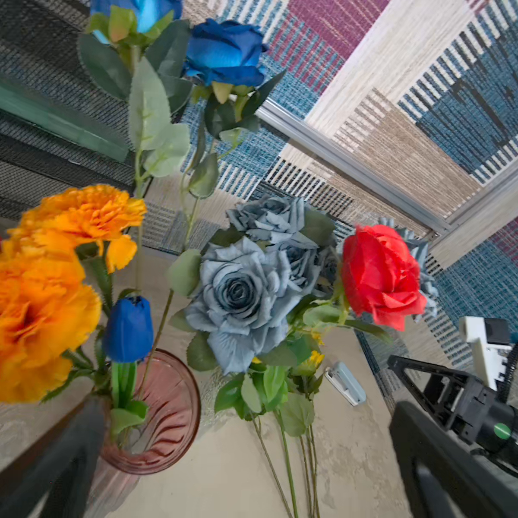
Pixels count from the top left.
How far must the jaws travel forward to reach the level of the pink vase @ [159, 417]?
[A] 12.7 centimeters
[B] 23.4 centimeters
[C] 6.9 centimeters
A

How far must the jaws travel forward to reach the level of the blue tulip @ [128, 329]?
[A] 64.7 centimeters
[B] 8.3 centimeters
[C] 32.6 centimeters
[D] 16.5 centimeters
B

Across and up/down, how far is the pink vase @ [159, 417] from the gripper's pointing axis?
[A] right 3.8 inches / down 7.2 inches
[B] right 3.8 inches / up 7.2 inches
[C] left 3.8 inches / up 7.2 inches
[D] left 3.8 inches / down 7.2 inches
D

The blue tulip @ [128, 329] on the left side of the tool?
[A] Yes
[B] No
A

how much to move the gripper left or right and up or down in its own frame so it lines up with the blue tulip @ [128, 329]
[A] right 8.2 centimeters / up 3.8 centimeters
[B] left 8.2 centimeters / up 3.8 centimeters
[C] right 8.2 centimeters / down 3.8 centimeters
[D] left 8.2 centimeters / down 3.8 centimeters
D

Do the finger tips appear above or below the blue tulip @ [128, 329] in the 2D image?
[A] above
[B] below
B

